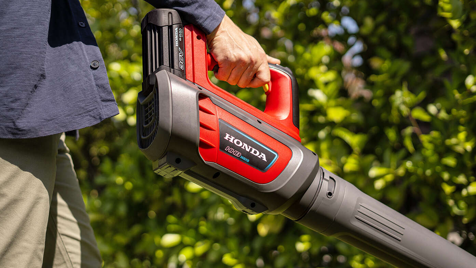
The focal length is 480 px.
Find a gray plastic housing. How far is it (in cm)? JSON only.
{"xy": [213, 175], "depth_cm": 63.6}
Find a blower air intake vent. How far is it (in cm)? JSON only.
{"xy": [148, 120], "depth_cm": 63.4}
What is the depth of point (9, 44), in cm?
58.6
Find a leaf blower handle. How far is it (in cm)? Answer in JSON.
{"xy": [277, 94], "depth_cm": 75.4}
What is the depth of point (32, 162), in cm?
61.0
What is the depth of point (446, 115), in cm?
86.6
